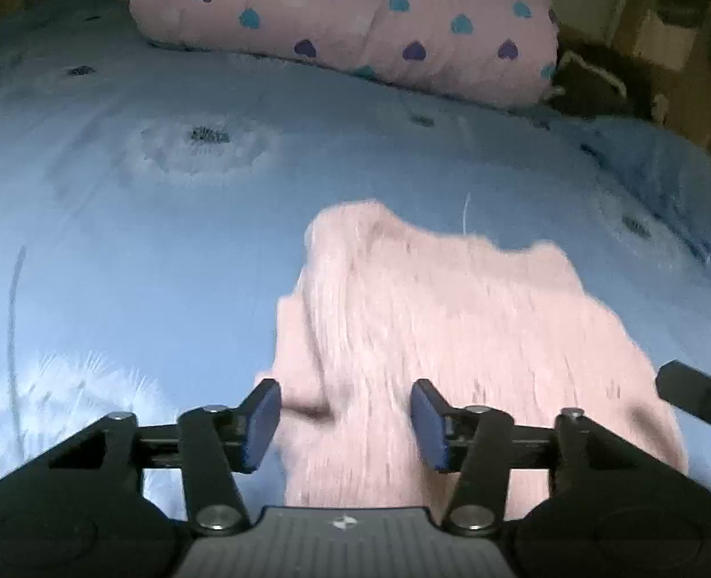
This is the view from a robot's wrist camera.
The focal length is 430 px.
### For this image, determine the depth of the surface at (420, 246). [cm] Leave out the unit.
28.5

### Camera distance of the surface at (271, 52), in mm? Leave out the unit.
720

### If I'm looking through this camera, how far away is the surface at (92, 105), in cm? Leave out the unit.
45.4

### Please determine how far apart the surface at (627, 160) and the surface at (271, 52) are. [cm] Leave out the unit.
73.6

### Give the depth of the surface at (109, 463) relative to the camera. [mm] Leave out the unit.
71

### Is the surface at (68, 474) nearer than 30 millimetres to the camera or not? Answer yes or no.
no

